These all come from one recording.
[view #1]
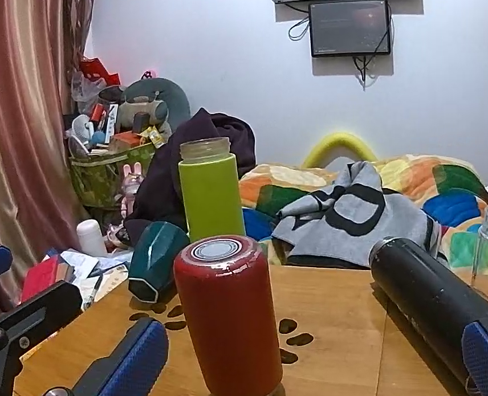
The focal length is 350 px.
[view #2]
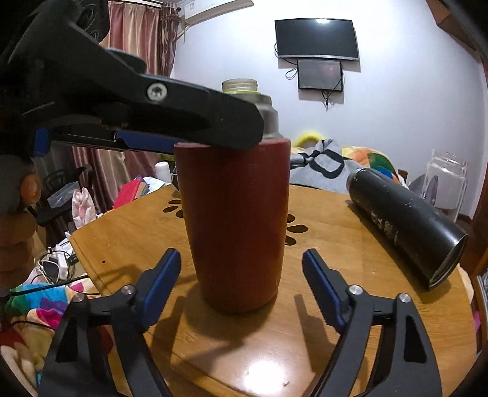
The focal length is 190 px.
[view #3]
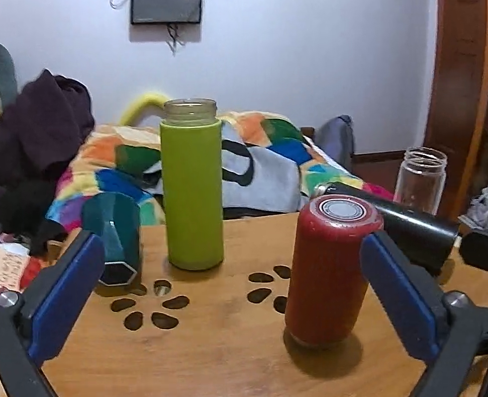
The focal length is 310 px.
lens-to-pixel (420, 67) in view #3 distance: 7.0 ft.
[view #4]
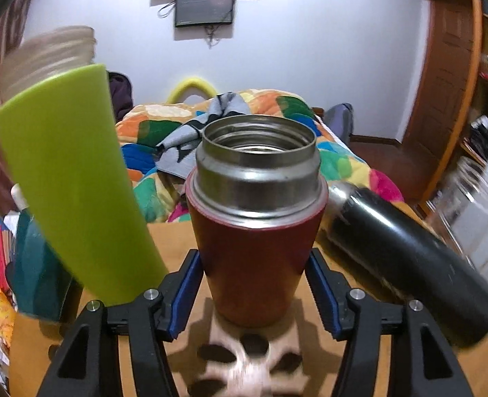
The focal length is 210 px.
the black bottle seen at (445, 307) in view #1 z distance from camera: 0.8 ft.
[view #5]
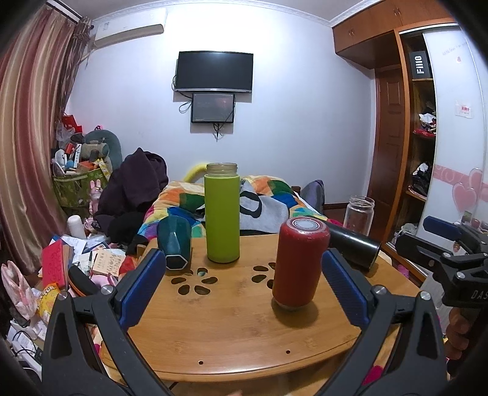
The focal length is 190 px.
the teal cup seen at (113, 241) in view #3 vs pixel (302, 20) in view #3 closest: The teal cup seen at (113, 241) in view #3.
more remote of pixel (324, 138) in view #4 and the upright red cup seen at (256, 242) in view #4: Pixel (324, 138) in view #4.
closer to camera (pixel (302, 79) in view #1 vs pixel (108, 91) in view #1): Pixel (302, 79) in view #1.
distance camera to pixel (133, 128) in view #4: 1.9 ft.
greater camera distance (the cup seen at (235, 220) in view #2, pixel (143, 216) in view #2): Pixel (143, 216) in view #2.
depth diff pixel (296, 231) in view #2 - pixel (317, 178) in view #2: -0.8 ft.
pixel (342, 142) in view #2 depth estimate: 4.9 ft.
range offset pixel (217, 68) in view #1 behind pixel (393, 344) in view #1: 5.5 ft.
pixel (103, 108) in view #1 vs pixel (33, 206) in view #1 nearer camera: Pixel (33, 206) in view #1.
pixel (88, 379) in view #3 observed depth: 0.6 ft.
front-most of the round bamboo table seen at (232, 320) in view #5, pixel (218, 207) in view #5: The round bamboo table seen at (232, 320) in view #5.
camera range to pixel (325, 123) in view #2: 4.9 ft.
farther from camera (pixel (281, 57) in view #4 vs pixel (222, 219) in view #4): Pixel (281, 57) in view #4.
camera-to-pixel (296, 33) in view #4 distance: 3.9 ft.
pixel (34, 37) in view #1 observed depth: 5.6 ft.
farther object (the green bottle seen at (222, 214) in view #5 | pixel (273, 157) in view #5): Pixel (273, 157) in view #5.
